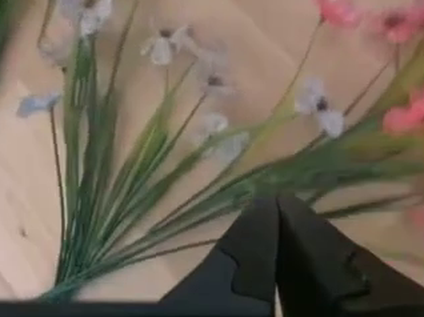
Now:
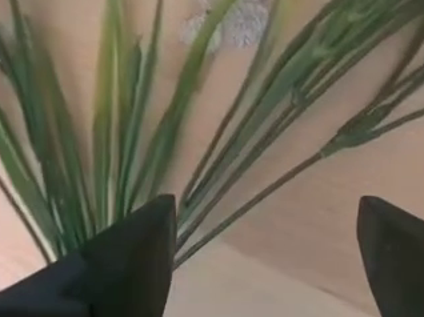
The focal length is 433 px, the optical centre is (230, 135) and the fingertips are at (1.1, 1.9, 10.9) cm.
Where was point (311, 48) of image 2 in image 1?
[250, 182]
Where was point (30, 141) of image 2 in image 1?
[83, 157]
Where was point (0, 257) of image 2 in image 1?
[31, 210]
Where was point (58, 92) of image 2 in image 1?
[111, 140]
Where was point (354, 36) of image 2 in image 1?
[270, 188]
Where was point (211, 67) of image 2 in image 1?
[199, 164]
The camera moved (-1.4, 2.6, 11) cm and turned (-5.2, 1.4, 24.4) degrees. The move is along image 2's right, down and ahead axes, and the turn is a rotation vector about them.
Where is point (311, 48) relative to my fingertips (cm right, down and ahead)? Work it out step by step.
In image 1: (250, 182)
Lens distortion: small
Without the rotation = (250, 182) rotated by (5.2, -1.4, -24.4) degrees = (249, 134)
Parallax in y = 134 - 48 = 86 px
Pixels from centre = 134 - 135 = -1 px
Depth = (focal length × move down - pixels from centre × move ahead) / parallax = (433 × 2.6 - (-1) × 11) / 86 = (1125.8 - (-11)) / 86 = 1136.8 / 86 = 13.2 cm
Right of the camera = (x - centre x) × depth / focal length = (311 - 230) × 13.2 / 433 = 2.5 cm
Down from the camera = (y - centre y) × depth / focal length = (48 - 135) × 13.2 / 433 = -2.7 cm
Offset = (right, down, depth) - fingertips = (2.5, -2.7, 13.2) - (1.1, 1.9, 10.9) = (1.4, -4.6, 2.3) cm
If I closed now, would that point be between the fingertips? no
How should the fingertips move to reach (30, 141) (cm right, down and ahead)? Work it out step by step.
In image 1: (83, 157)
Lens distortion: small
Without the rotation = (83, 157) rotated by (5.2, -1.4, -24.4) degrees = (87, 180)
Parallax in x = 87 - 30 = 57 px
Pixels from centre = 87 - 230 = -143 px
Depth = (focal length × move right - pixels from centre × move ahead) / parallax = (433 × (-1.4) - (-143) × 11) / 57 = (-606.2 - (-1573)) / 57 = 966.8 / 57 = 17.0 cm
Right of the camera = (x - centre x) × depth / focal length = (30 - 230) × 17.0 / 433 = -7.9 cm
Down from the camera = (y - centre y) × depth / focal length = (141 - 135) × 17.0 / 433 = 0.2 cm
Offset = (right, down, depth) - fingertips = (-7.9, 0.2, 17.0) - (1.1, 1.9, 10.9) = (-9.0, -1.7, 6.1) cm
If I closed now, would that point be between the fingertips? no
